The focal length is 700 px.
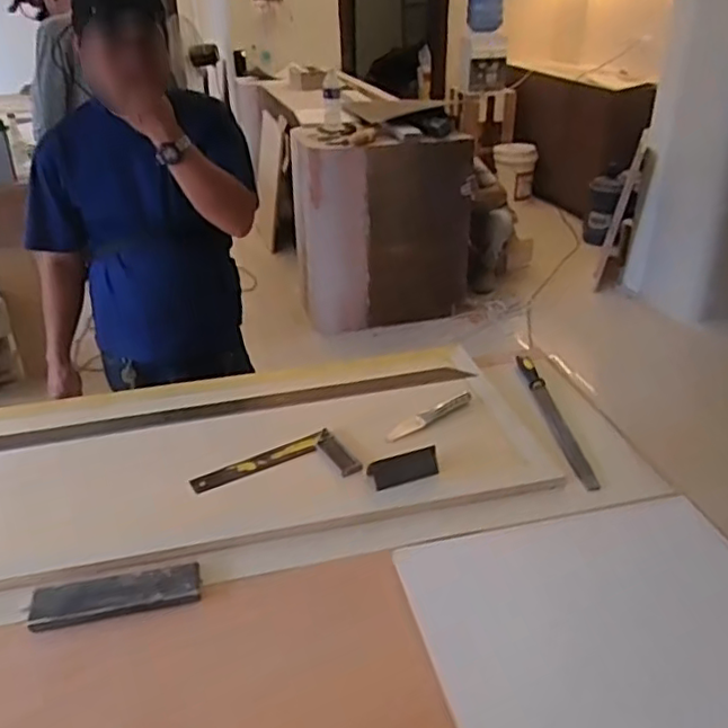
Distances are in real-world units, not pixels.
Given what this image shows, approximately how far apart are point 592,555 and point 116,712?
1.954 ft

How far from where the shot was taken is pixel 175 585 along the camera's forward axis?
940 mm

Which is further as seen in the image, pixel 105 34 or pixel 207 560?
pixel 105 34

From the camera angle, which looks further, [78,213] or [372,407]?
[78,213]

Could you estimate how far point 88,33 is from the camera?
4.366 feet

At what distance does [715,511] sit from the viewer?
2.34m

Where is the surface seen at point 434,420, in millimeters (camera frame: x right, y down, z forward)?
(130, 105, 1284)

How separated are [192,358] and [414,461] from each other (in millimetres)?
702

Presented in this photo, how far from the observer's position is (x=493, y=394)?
1353 millimetres

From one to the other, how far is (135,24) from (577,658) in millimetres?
1250

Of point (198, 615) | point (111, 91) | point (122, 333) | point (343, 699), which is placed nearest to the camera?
point (343, 699)

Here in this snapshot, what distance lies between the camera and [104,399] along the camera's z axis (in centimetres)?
146.3

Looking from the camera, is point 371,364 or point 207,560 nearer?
point 207,560

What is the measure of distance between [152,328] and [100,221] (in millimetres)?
253

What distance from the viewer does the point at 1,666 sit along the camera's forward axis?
83.3 centimetres

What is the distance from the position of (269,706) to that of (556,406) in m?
0.79

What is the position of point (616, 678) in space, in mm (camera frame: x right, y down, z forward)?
(311, 387, 854)

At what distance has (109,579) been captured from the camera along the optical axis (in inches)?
37.48

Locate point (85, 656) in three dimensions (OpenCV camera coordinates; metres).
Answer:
(-0.334, 0.351, 0.834)

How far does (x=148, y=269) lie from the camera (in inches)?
59.29

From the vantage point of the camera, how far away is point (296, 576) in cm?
91.1

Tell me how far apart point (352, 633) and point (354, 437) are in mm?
470

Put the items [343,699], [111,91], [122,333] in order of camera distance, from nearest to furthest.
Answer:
[343,699] < [111,91] < [122,333]
